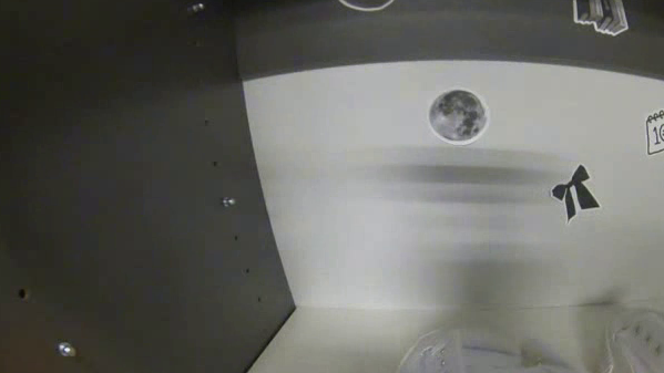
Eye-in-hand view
Estimate the distance between the camera and the point at <563, 308>. Report lengths in centimeters. -> From where the picture was taken, the point at <563, 308> is about 24.7 cm away.
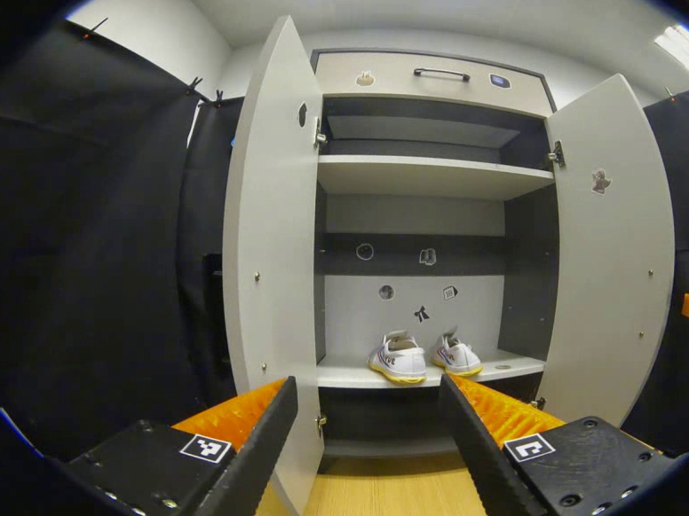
Estimate the distance between the camera and the point at <485, 395>. Report lengths in centimeters. -> From where the picture was taken, the point at <485, 395> is about 11.0 cm away.
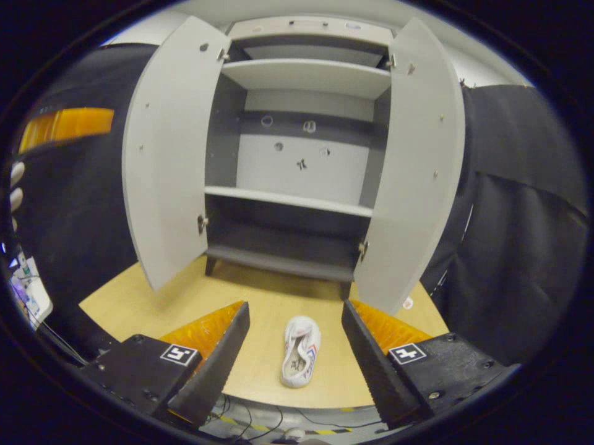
Estimate the distance between the camera and the point at <380, 266>. Report lengths in centimeters. -> From where the picture was taken, the point at <380, 266> is about 37.8 cm away.
